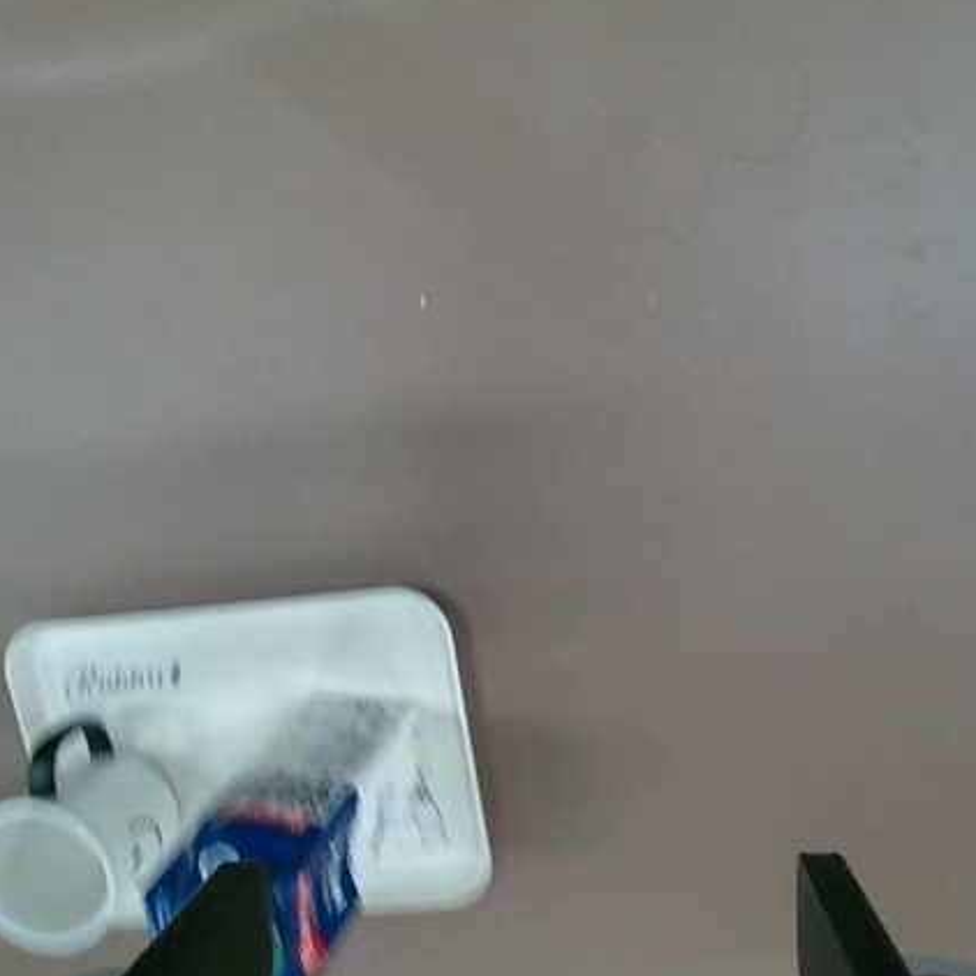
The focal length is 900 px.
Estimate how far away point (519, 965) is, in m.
0.624
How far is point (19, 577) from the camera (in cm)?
58.9
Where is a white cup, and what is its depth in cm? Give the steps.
Pixel: (61, 852)
Edges: (17, 799), (126, 892)
Size in pixels = √((126 - 17)² + (892 - 799)²) = 143 px
Actual size ≈ 8.4 cm
Depth = focal length × actual size / size in pixels = 900 × 8.4 / 143 = 52.9 cm
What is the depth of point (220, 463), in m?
0.557
